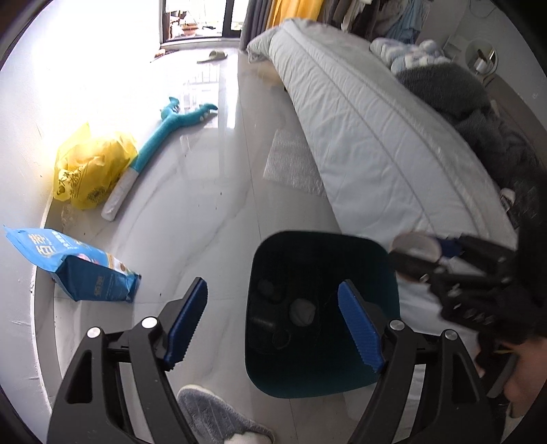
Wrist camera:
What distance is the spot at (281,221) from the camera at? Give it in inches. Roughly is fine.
approx. 24 in

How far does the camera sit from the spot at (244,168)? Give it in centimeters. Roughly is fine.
approx. 68 cm

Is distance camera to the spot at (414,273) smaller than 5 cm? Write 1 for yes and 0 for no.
0

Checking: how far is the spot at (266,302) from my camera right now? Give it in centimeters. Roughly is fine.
approx. 48 cm

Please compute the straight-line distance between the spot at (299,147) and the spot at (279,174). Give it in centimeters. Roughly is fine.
approx. 17 cm

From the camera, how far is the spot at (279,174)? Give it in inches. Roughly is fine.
approx. 27 in

